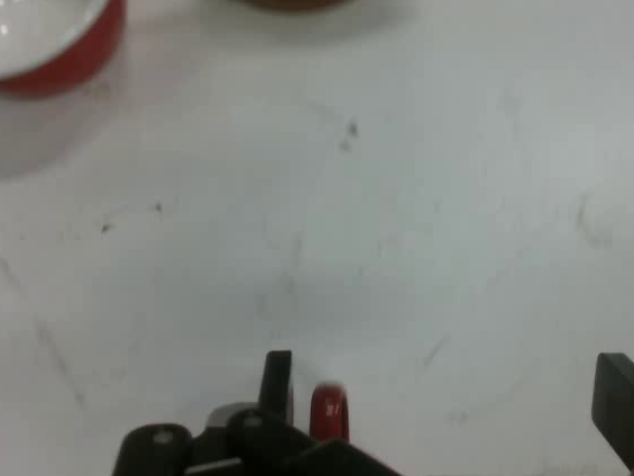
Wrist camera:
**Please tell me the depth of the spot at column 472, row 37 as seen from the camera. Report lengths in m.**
0.438 m

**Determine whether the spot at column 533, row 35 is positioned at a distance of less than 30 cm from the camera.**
no

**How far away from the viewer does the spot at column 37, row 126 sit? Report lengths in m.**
0.462 m

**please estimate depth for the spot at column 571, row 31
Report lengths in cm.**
42.9 cm

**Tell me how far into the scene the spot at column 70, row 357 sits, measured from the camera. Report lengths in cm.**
40.9 cm

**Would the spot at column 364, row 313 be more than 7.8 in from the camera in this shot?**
yes

